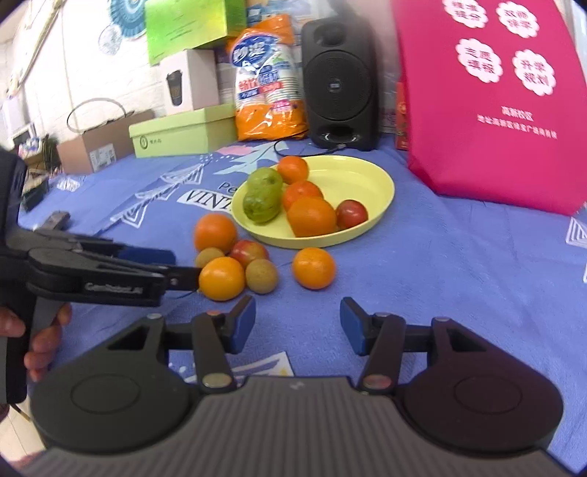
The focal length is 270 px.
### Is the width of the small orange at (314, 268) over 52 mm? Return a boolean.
False

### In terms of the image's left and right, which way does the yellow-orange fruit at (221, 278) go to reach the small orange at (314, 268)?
Right.

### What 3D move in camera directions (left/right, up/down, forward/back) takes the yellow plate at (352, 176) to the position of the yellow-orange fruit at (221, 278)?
Left 127 mm / down 107 mm / back 158 mm.

